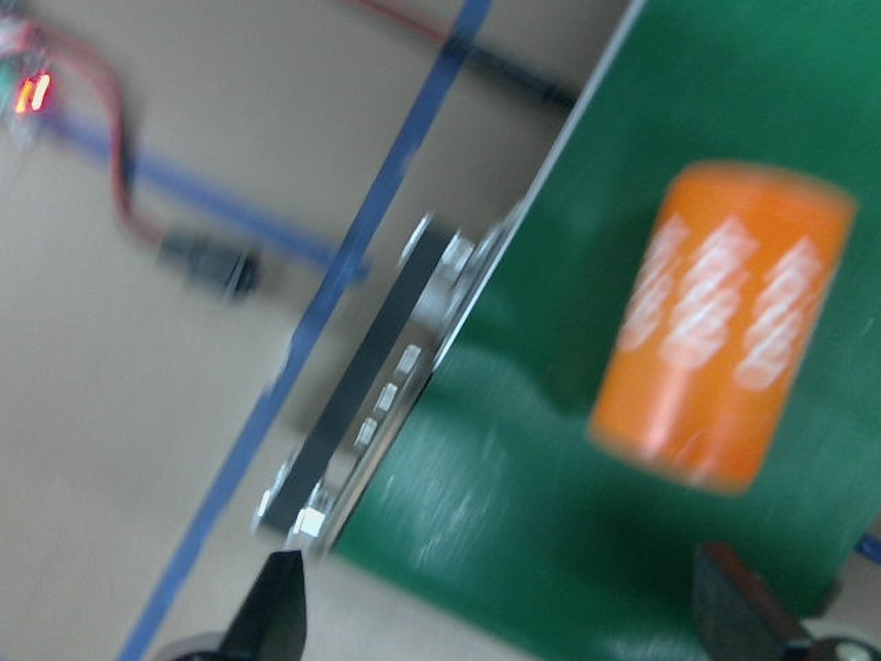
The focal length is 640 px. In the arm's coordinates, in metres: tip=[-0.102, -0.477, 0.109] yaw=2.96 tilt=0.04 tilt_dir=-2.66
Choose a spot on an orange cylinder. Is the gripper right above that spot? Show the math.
Orange cylinder: pixel (748, 237)
Going straight down, the gripper lands at: (480, 502)
Error right in the image ≈ 0.069 m
Error up in the image ≈ 0.080 m
Image right, in the arm's axes = (cos(yaw), sin(yaw)) = (cos(2.96), sin(2.96)) = (-0.984, 0.181)
Image up, in the arm's axes = (-sin(yaw), cos(yaw)) = (-0.181, -0.984)
Move = error right × image right + error up × image up = 0.069 × (-0.984, 0.181) + 0.080 × (-0.181, -0.984) = (-0.082, -0.066) m
Goal = tip + move = (-0.102, -0.477) + (-0.082, -0.066) = (-0.184, -0.543) m
Distance to move = √((-0.082)² + (-0.066)²) = 0.105 m
Lined up (within 0.02 m)? 0.105 ≥ 0.02, so no
